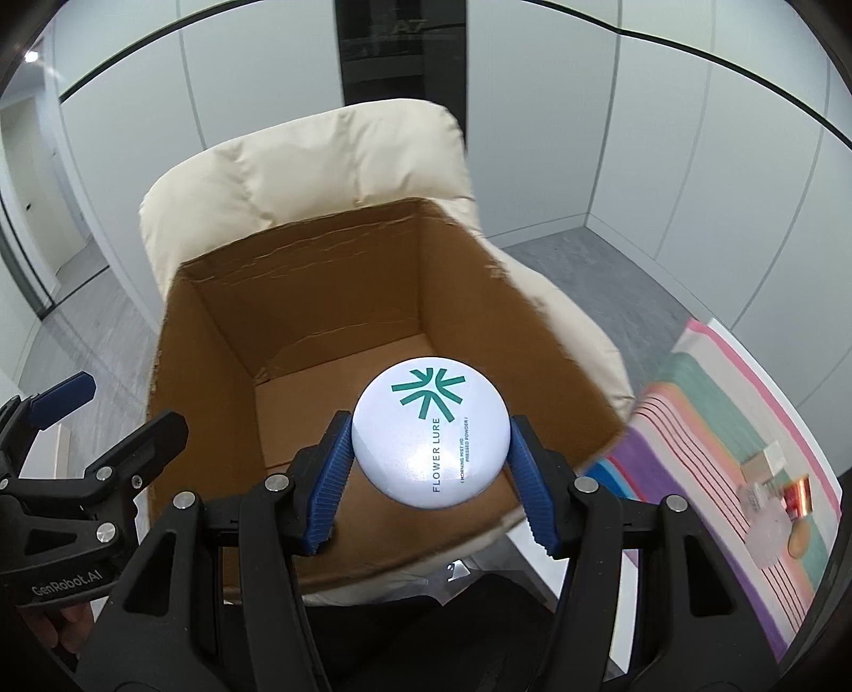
Question: narrower than 20 mm, the round white powder compact? (yes/no)
Answer: No

Question: From the camera, how far is the armchair?
Answer: Roughly 403 mm

Question: Of the two, the open cardboard box and the round white powder compact, which one is farther back?
Answer: The open cardboard box

